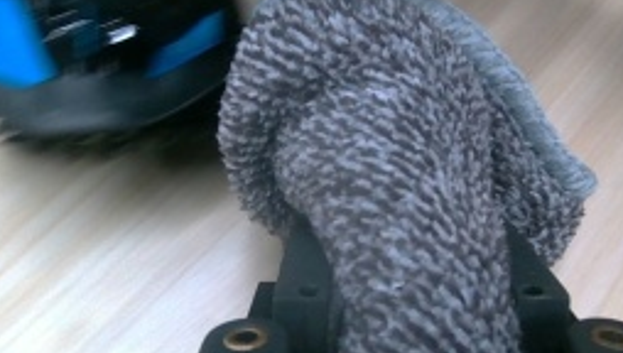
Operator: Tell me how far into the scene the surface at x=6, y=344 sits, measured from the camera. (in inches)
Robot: 4.7
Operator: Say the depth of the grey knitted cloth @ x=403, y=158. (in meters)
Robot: 0.070
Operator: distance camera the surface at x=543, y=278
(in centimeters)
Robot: 7.2
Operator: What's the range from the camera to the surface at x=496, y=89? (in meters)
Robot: 0.088
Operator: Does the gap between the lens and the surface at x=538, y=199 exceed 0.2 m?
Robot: no
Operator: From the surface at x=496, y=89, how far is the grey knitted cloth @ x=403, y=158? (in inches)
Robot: 1.1
